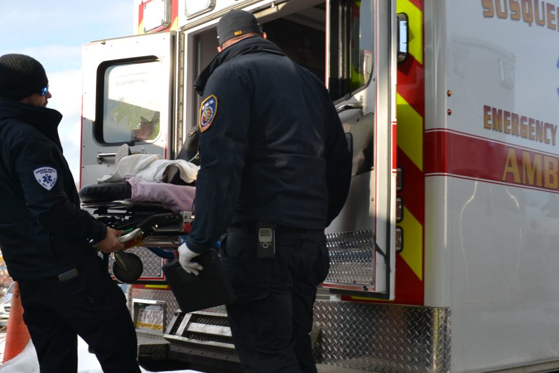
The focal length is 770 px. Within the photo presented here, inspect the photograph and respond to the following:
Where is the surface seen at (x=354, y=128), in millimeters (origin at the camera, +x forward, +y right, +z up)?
(3859, 366, 286)

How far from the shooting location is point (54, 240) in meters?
3.41

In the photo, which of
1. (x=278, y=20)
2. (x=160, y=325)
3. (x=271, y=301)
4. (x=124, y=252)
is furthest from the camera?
(x=278, y=20)

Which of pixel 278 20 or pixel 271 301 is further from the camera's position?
pixel 278 20

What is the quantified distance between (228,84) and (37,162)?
0.91 m

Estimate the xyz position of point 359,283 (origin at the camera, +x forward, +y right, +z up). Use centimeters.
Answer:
(358, 37, -45)

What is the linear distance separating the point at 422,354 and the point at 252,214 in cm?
104

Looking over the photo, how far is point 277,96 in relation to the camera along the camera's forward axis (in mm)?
3305

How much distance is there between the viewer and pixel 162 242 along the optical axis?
405 centimetres

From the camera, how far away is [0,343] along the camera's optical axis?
41.8ft

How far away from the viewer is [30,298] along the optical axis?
3510 millimetres

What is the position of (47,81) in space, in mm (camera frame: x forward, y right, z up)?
(3669, -1107, 500)

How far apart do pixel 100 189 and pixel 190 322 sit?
1.20m

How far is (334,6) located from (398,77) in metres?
0.62

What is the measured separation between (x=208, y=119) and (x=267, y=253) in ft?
1.97

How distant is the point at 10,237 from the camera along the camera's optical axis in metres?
3.51

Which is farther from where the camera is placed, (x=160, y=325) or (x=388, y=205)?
(x=160, y=325)

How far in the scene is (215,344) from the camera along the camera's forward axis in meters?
4.19

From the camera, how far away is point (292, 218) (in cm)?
322

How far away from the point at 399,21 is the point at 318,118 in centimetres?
66

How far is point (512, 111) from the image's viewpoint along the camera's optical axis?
401 centimetres

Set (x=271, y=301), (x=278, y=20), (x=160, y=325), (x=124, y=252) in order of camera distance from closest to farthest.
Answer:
(x=271, y=301) → (x=124, y=252) → (x=160, y=325) → (x=278, y=20)
